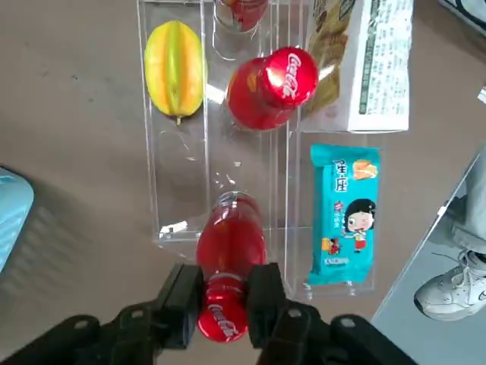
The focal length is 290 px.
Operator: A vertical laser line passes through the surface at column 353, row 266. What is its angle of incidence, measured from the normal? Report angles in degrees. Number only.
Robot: 19
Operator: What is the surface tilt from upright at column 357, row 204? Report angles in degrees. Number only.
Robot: 85
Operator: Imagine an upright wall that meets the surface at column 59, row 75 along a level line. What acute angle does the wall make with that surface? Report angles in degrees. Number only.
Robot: 90
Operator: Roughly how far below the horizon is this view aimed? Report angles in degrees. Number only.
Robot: 79
